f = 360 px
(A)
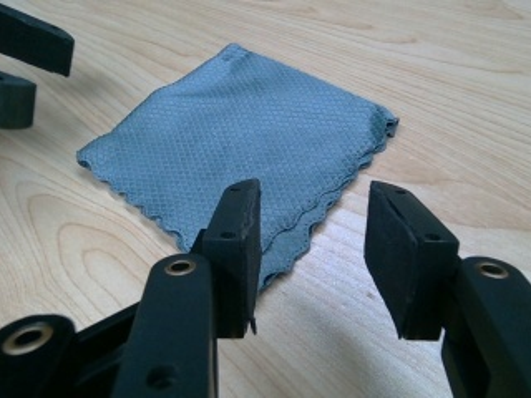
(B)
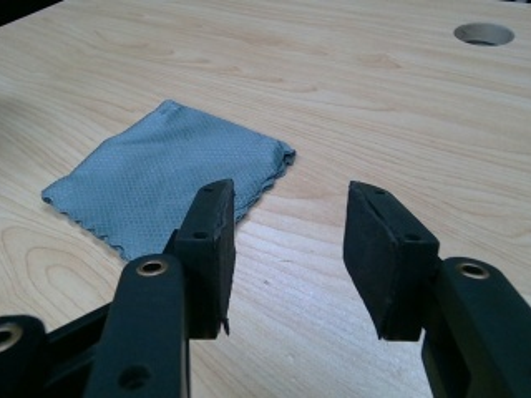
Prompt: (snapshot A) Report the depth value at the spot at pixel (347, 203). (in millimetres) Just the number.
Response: 160

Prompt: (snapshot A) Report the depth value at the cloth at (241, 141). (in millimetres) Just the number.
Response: 187

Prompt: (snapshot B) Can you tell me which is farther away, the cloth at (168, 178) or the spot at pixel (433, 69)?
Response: spot at pixel (433, 69)

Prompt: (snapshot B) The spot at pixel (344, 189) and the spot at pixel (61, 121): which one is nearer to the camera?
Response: spot at pixel (344, 189)

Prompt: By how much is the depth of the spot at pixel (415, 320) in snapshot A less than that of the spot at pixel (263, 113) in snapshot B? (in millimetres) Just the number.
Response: 206

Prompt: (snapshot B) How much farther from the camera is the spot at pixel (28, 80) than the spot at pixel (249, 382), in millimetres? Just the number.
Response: 212

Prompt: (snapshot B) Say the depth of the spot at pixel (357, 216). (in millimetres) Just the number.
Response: 88

